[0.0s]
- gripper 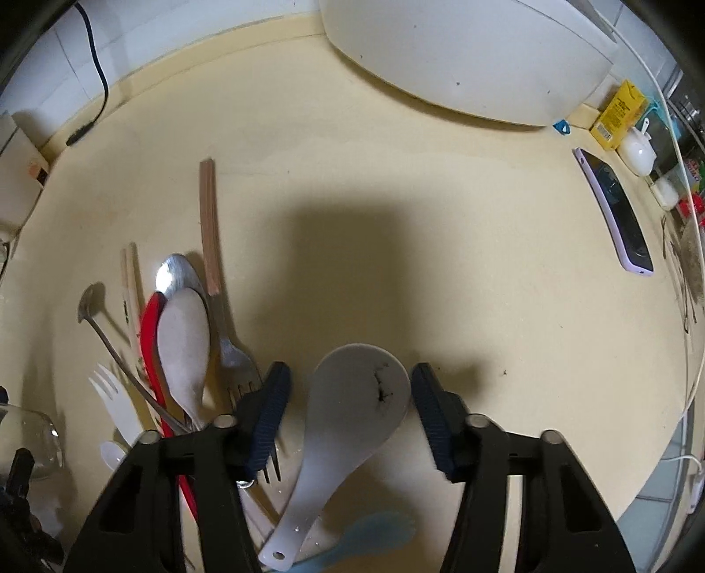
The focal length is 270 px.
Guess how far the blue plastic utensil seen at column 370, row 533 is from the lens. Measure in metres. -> 0.09 m
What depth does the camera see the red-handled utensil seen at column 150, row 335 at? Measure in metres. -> 0.11 m
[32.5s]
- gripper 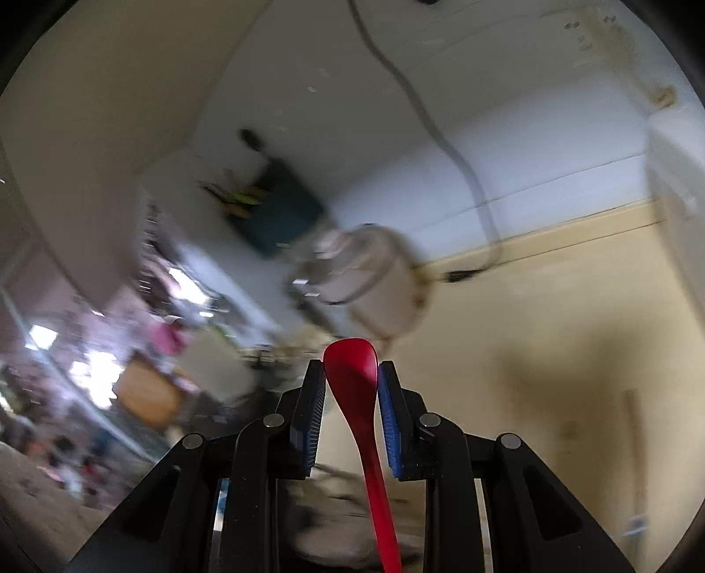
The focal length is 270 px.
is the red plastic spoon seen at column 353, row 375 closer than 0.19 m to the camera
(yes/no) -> yes
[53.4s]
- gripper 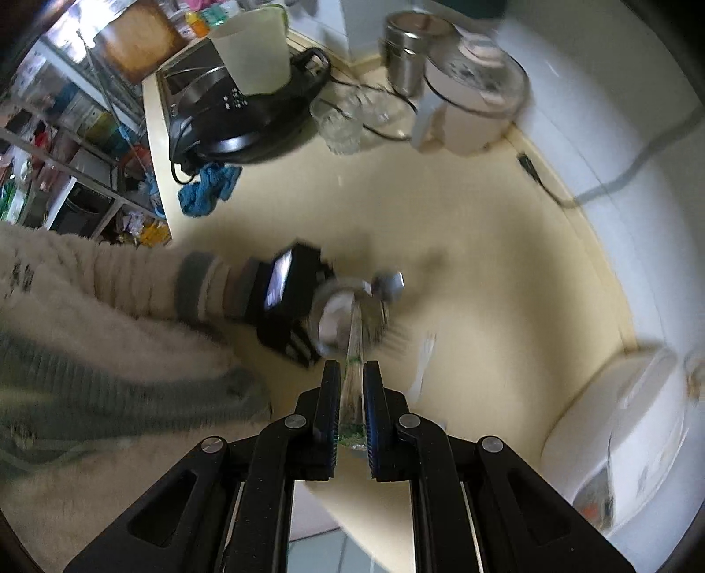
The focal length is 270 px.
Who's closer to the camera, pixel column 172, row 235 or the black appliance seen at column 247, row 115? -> the black appliance seen at column 247, row 115
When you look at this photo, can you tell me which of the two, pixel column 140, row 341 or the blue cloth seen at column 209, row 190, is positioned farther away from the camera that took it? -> the blue cloth seen at column 209, row 190
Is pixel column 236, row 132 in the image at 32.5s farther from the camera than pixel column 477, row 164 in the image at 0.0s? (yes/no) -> yes
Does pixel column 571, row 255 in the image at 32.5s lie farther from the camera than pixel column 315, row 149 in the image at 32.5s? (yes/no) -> no
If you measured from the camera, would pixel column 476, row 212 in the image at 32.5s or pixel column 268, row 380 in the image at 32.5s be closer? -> pixel column 476, row 212 in the image at 32.5s
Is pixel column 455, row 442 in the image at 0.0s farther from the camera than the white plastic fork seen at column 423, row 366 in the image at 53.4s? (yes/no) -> no
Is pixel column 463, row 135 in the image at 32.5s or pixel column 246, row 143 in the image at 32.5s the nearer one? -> pixel column 463, row 135 in the image at 32.5s
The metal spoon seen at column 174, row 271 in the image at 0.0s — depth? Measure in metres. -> 0.13 m
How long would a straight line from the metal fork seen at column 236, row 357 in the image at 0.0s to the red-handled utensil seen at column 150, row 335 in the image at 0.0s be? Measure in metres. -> 0.05 m
